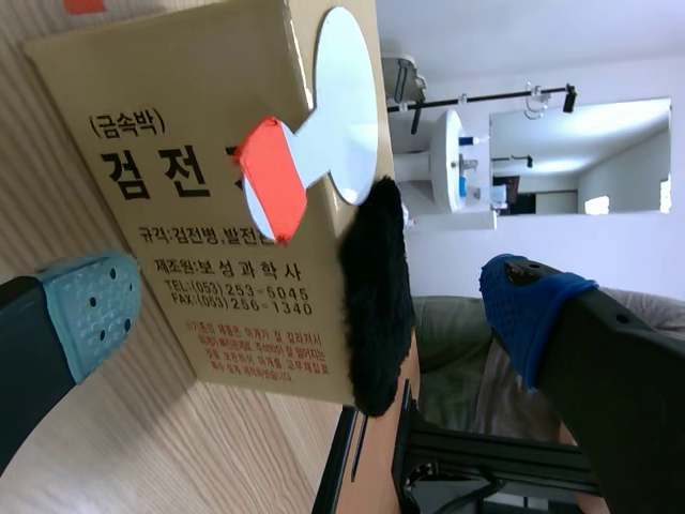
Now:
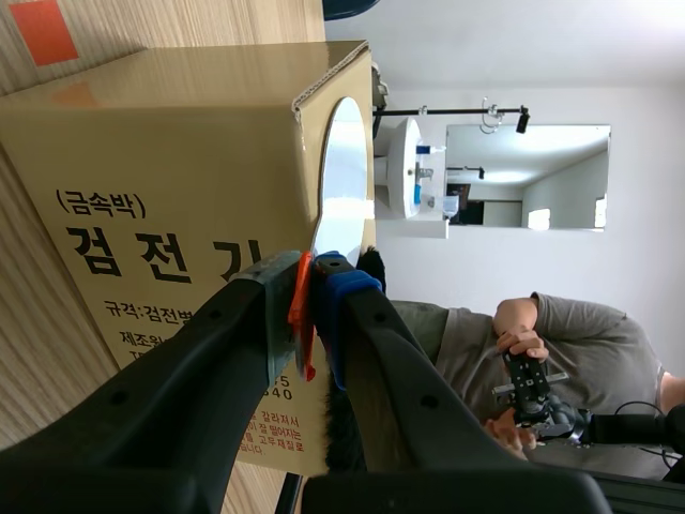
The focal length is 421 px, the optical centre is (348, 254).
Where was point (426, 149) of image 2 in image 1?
[469, 140]
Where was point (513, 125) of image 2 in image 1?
[560, 107]
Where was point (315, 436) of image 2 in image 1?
[336, 352]
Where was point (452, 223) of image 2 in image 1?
[501, 214]
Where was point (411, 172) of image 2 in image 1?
[455, 165]
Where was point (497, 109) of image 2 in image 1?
[540, 90]
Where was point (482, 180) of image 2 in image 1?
[531, 170]
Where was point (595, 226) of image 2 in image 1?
[660, 209]
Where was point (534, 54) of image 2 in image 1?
[579, 30]
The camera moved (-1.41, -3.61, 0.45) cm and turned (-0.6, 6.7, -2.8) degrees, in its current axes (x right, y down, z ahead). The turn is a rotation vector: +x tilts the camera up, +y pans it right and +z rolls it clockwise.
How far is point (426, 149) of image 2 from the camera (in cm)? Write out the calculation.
Match in image 1: (469, 140)
Lens distortion: small
With the camera's turn undone = (469, 140) rotated by (0.6, -6.7, 2.8) degrees = (423, 143)
Shift in y = 143 − 149 = -6 px, too small to triangulate
Depth by eye ≈ 237.7 cm
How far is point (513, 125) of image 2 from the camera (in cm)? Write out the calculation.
Match in image 1: (560, 107)
Lens distortion: small
With the camera's turn undone = (560, 107) rotated by (0.6, -6.7, 2.8) degrees = (509, 118)
Shift in y = 118 − 125 = -7 px, too small to triangulate
Depth by eye ≈ 235.6 cm
